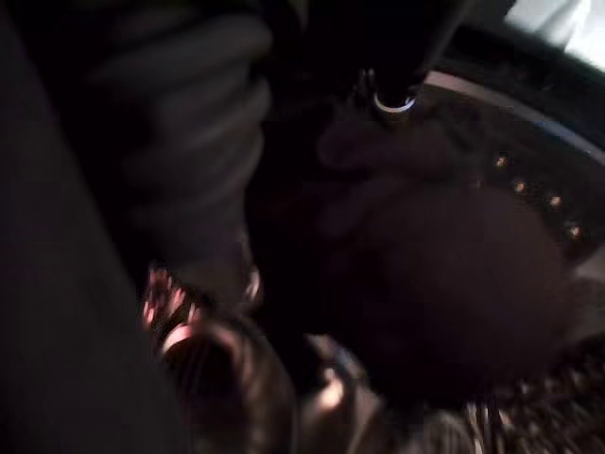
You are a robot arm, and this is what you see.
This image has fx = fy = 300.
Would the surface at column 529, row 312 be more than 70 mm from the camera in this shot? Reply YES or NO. YES
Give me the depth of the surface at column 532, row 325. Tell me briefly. Around 125 mm.
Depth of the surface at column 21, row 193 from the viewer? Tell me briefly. Estimated at 75 mm.
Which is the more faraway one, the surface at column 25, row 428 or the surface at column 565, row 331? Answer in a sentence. The more distant is the surface at column 565, row 331.
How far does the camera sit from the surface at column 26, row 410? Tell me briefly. 68 mm.
